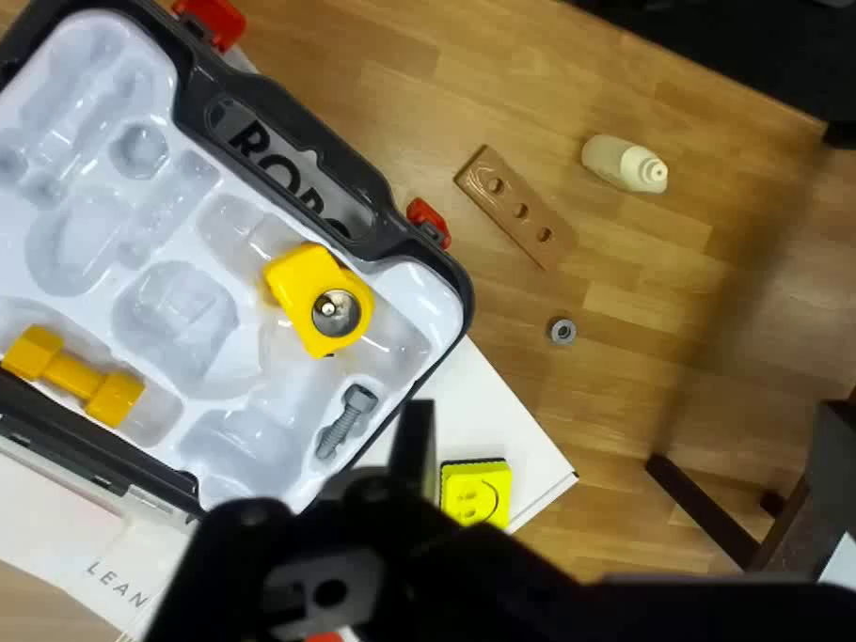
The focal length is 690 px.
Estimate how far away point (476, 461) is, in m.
0.523
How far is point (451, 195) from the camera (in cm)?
57.0
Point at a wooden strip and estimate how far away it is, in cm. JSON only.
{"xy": [490, 181], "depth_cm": 57.1}
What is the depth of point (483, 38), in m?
0.535
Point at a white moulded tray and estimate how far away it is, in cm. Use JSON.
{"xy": [80, 228], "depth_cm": 38.2}
